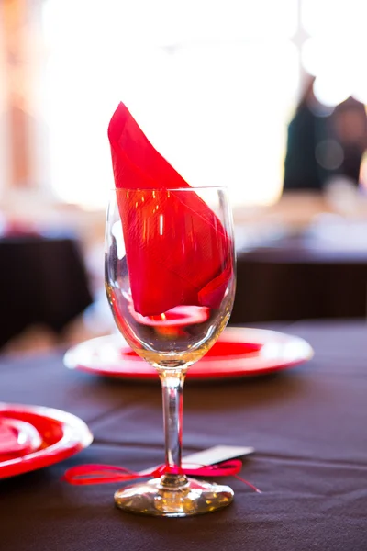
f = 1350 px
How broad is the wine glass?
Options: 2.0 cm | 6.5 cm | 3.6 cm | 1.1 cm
6.5 cm
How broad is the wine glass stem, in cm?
1.0 cm.
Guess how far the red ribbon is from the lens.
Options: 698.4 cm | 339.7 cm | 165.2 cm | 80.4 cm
80.4 cm
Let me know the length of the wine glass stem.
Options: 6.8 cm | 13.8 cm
6.8 cm
